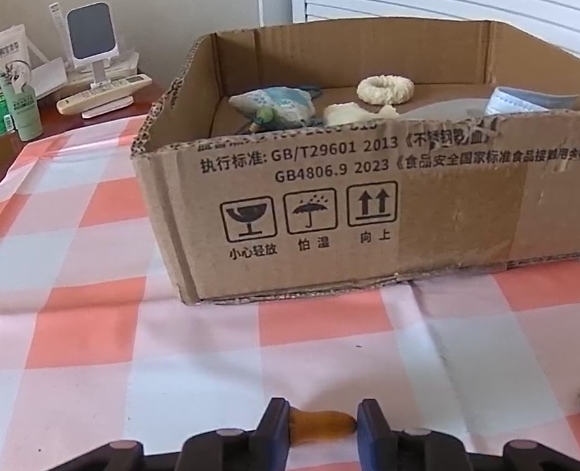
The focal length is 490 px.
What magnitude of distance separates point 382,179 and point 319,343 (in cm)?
7.1

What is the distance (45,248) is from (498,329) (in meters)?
0.25

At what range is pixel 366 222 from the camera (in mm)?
196

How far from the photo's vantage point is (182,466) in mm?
83

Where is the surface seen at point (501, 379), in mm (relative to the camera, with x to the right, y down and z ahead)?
(82, 54, 170)

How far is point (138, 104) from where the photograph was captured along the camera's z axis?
25.07 inches

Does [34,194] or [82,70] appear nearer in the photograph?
[34,194]

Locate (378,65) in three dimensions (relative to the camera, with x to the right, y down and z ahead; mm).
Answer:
(74, -148, 401)

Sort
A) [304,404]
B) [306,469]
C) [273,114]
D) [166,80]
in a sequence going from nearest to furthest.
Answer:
[306,469], [304,404], [273,114], [166,80]

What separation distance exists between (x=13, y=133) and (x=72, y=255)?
1.609ft

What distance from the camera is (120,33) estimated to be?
831mm

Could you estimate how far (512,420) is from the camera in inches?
6.07

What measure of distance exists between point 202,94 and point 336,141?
7.17 inches

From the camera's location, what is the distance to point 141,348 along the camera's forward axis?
0.657 ft

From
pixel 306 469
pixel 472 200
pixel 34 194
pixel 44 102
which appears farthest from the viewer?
pixel 44 102

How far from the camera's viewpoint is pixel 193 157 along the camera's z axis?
0.17 meters

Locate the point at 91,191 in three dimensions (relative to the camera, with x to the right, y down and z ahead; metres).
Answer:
(-0.138, -0.033, 0.321)

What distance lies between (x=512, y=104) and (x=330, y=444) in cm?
17.7

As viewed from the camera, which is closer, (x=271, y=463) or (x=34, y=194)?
(x=271, y=463)

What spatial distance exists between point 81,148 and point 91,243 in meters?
0.15

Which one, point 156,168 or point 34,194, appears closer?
point 156,168

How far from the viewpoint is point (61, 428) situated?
16.9 centimetres

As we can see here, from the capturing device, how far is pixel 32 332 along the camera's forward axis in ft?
0.69
